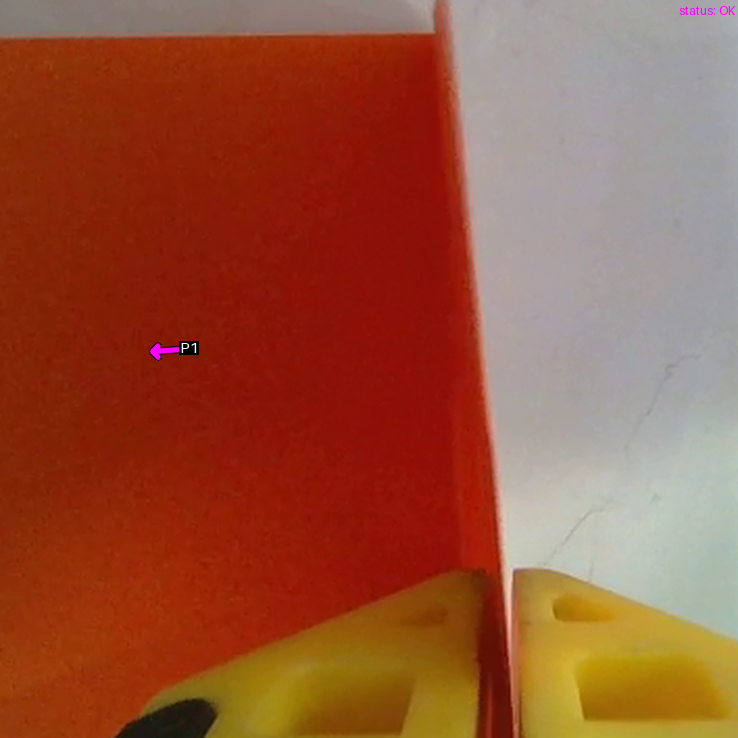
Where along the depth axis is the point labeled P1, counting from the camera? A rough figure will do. approximately 107 millimetres
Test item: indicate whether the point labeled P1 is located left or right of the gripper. left
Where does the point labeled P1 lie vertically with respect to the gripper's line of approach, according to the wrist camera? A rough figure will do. up 20 millimetres
